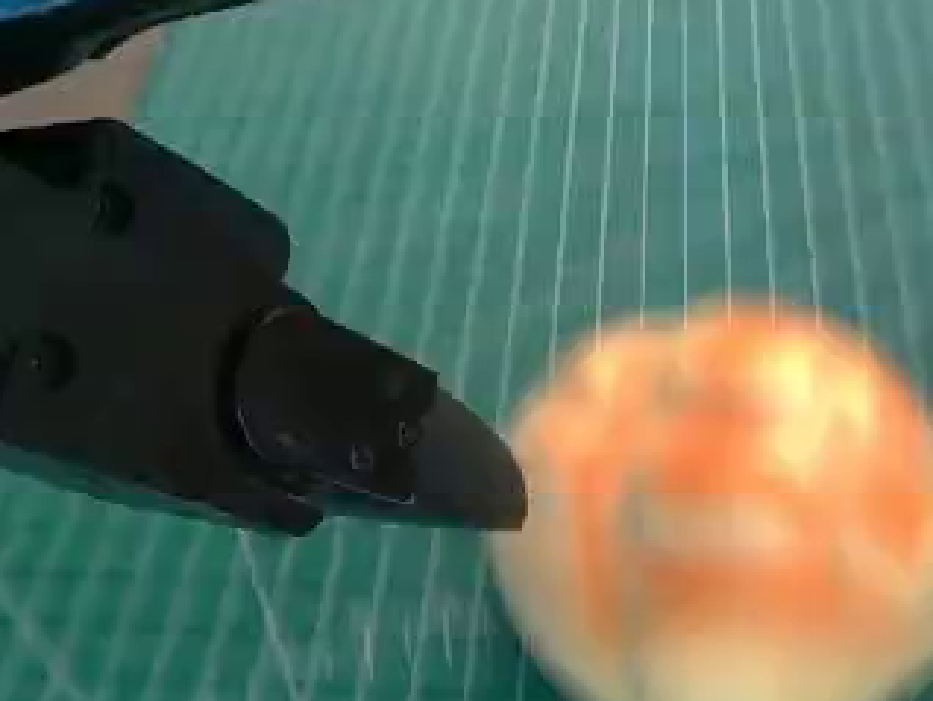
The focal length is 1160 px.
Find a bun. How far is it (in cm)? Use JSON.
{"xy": [729, 529], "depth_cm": 16.8}
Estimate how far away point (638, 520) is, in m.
0.174
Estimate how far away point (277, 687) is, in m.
0.207
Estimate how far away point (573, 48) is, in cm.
32.7
